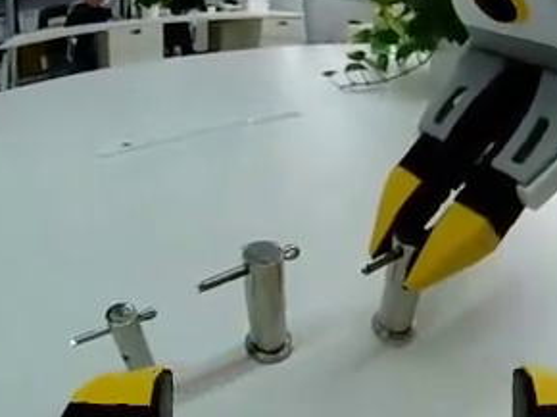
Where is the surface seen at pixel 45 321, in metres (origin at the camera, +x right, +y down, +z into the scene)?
(-0.151, 0.072, 0.221)

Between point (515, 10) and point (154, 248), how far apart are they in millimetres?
272

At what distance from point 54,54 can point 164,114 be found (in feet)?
14.295

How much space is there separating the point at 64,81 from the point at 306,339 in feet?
2.905

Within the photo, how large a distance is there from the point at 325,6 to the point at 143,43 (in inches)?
61.53

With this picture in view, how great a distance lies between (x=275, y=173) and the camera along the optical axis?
0.406 m

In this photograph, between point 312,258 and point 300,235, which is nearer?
point 312,258

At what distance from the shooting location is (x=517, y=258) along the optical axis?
0.280 meters

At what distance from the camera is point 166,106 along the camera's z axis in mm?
617

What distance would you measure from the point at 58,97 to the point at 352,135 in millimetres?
586

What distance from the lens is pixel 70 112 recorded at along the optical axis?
60.8 centimetres

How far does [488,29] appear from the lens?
0.161m

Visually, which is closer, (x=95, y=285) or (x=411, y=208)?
(x=411, y=208)

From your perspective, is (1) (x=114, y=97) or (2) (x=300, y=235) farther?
(1) (x=114, y=97)

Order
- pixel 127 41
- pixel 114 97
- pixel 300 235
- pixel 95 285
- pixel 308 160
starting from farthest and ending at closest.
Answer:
pixel 127 41
pixel 114 97
pixel 308 160
pixel 300 235
pixel 95 285

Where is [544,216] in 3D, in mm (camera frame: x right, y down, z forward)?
(258, 9, 336)

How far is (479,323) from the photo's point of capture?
0.223 m

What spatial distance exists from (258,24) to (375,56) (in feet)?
9.199

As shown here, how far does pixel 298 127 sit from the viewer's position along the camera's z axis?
53.1cm

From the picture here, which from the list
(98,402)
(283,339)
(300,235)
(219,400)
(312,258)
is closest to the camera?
(98,402)

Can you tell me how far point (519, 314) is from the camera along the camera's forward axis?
0.744ft

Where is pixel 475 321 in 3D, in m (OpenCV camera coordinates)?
(0.121, 0.072, 0.226)

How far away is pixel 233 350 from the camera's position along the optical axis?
21.3cm
